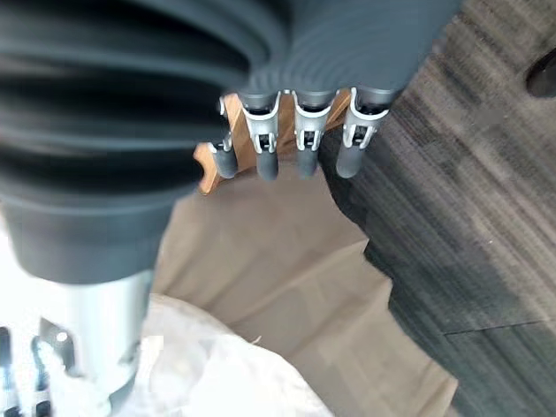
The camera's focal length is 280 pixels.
(1) the spot at pixel x=375, y=81 further than 20 cm from cam
Write 1 for yes and 0 for no.
Solution: 0
(2) Distance of the spot at pixel x=523, y=72 from the lens in centimetres?
Solution: ~53.9 cm.
(3) Can you tell how far the spot at pixel x=197, y=251 is from the camera in centimetres?
Solution: ~48.5 cm.
(4) Depth-wise, which is further back, the spot at pixel x=482, y=208 or the spot at pixel x=498, y=386?
Solution: The spot at pixel x=498, y=386.
(5) How far away does the spot at pixel x=264, y=140 sit from the point where this was shot in centimetres?
Solution: ~16.0 cm.
(6) camera to the spot at pixel x=163, y=281 distance pls
Give it in centimetres.
Solution: ~46.4 cm.
